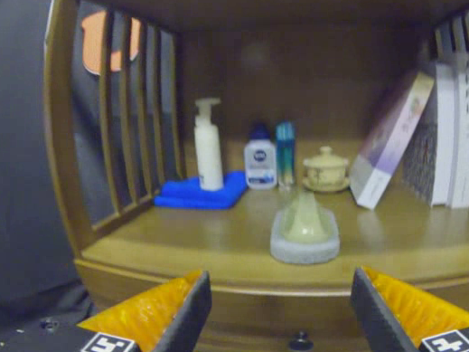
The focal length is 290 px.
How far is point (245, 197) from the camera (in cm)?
49.4
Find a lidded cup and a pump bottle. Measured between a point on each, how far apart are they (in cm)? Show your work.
Lidded cup: at (325, 171), depth ≈ 48.7 cm
Pump bottle: at (208, 146), depth ≈ 50.3 cm
Difference across the image ≈ 20.9 cm
Depth difference = 50.3 - 48.7 = 1.6 cm
Straight-line distance = sqrt(difference across the image^2 + depth difference^2) = sqrt(20.9^2 + 1.6^2) = 21.0 cm
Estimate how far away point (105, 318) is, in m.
0.082
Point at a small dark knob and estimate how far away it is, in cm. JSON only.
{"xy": [301, 342], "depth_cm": 23.0}
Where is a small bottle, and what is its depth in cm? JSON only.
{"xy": [260, 163], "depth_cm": 53.6}
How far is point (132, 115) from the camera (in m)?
0.432
